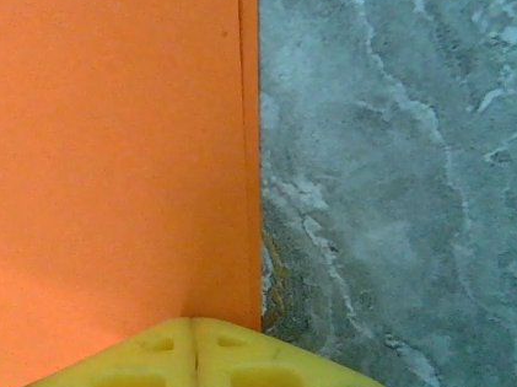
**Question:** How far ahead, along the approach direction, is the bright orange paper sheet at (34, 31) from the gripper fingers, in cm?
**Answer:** 1.7 cm.

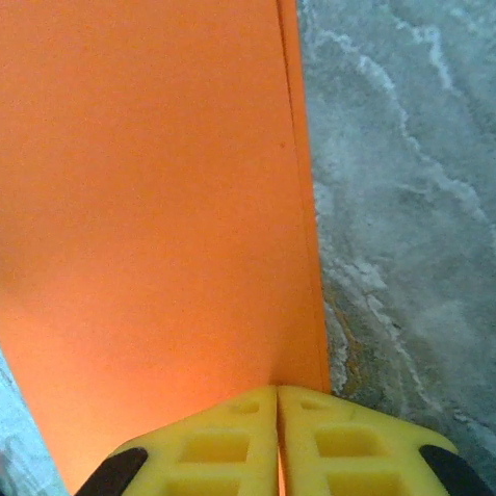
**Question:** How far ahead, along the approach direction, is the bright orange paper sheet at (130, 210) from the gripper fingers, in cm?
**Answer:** 1.8 cm.

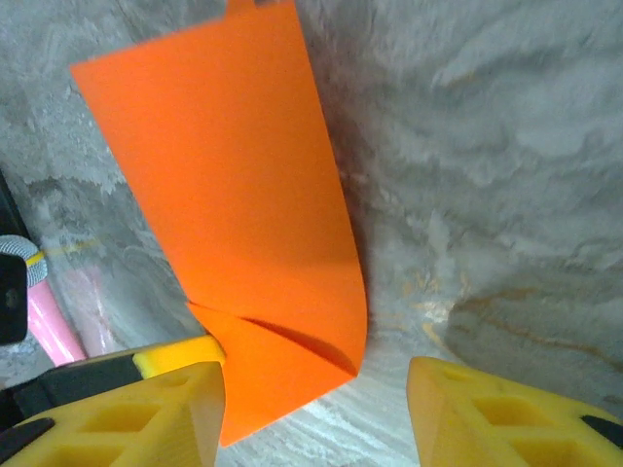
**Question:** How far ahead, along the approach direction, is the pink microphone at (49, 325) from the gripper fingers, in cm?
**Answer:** 22.2 cm.

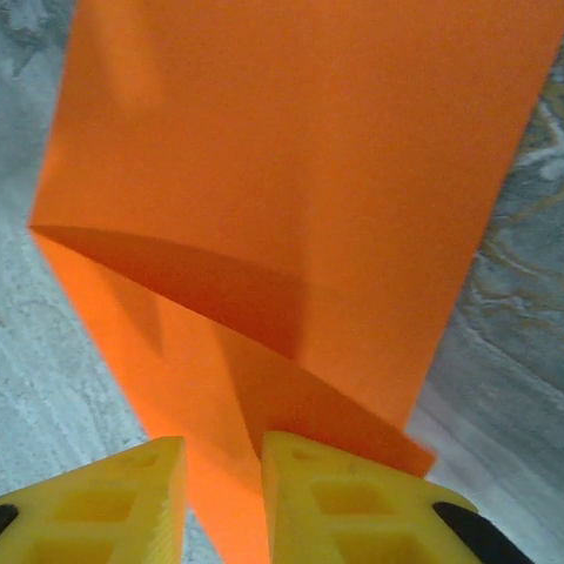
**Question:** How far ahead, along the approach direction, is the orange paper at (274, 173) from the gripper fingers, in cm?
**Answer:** 3.9 cm.

